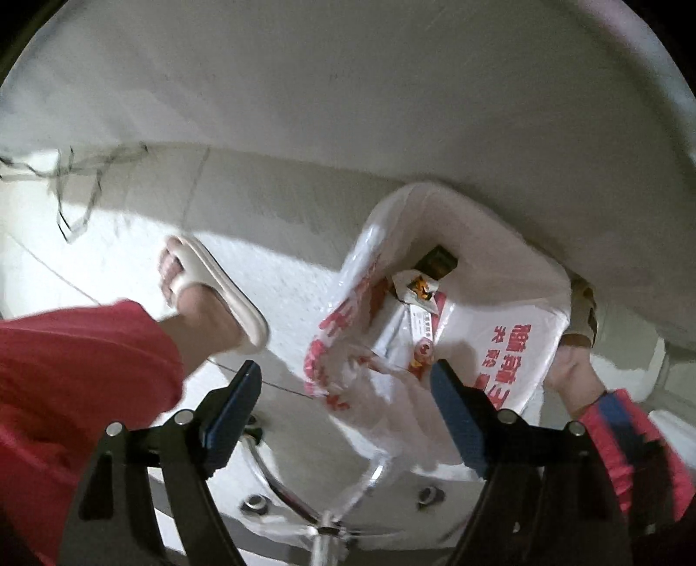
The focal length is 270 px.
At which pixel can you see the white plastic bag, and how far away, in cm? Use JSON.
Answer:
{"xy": [513, 344], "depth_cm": 27.0}

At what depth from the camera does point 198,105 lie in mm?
122

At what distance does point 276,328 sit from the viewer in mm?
442

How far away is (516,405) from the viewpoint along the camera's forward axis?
8.81 inches

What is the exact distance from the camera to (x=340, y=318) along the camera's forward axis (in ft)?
0.710

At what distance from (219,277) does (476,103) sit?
41.3 centimetres

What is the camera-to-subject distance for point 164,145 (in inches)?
15.97

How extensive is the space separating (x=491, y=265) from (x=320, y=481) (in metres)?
0.533

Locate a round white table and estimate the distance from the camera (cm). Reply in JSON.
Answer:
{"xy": [348, 109], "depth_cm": 11.3}

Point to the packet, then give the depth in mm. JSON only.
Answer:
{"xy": [424, 322], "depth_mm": 408}

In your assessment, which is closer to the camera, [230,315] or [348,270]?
[348,270]

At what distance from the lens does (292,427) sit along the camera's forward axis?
18.18 inches

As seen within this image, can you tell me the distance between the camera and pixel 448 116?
93 millimetres

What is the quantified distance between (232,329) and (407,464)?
1.436 ft

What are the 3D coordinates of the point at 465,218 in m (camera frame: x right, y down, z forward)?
(0.107, -0.065, 0.213)

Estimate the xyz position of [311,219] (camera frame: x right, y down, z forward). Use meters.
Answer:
(-0.054, -0.120, 0.421)

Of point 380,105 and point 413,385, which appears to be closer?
point 380,105

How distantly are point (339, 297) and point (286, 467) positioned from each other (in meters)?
0.468

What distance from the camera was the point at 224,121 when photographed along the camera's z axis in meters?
0.148

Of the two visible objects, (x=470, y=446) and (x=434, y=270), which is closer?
(x=470, y=446)
